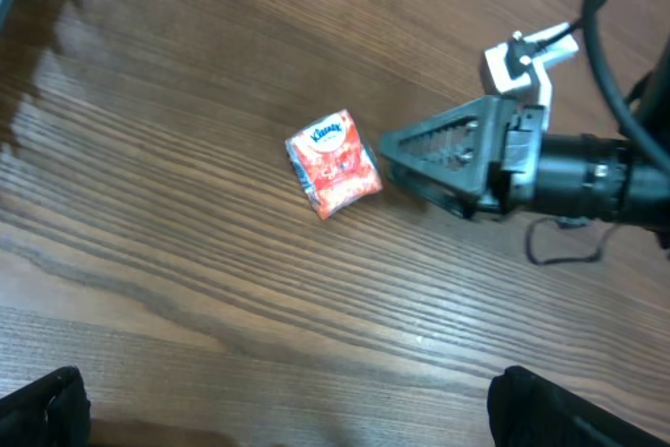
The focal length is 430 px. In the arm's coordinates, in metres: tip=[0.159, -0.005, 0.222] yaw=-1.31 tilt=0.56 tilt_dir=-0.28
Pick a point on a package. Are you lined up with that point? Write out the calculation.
Package: pixel (334, 160)
Where the gripper would land: (193, 285)
Offset right in the image ≈ 0.101 m
Offset up in the image ≈ 0.097 m
Image right, in the arm's axes = (cos(yaw), sin(yaw)) = (cos(-1.31), sin(-1.31)) = (0.258, -0.966)
Image up, in the arm's axes = (-sin(yaw), cos(yaw)) = (0.966, 0.258)
Move = offset right × image right + offset up × image up = 0.101 × (0.258, -0.966) + 0.097 × (0.966, 0.258) = (0.120, -0.073) m
New position = tip + move = (0.159, -0.005) + (0.120, -0.073) = (0.279, -0.078) m
Distance to move = √(0.120² + (-0.073)²) = 0.140 m
Lined up (within 0.02 m)? 0.140 ≥ 0.02, so no
